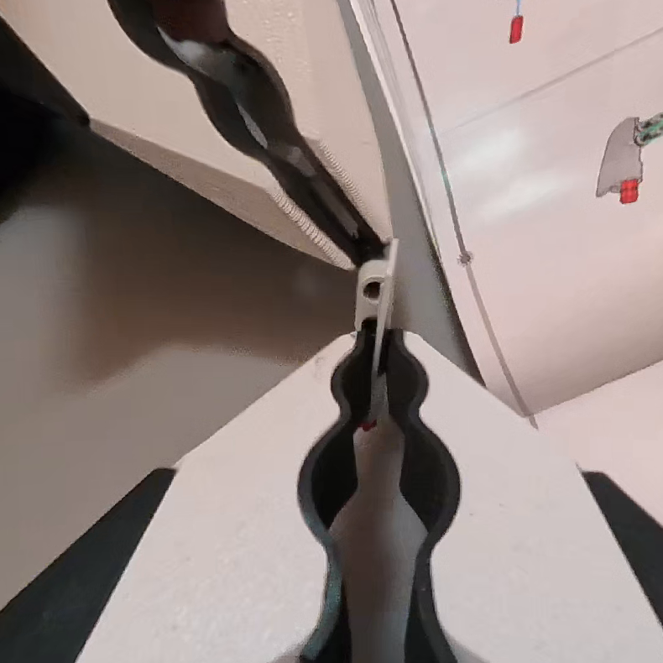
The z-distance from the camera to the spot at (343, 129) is 14.1 centimetres.
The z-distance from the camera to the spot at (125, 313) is 23.8 centimetres.
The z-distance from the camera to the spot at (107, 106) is 15.0 centimetres.
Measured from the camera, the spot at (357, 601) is 15.1 centimetres away.
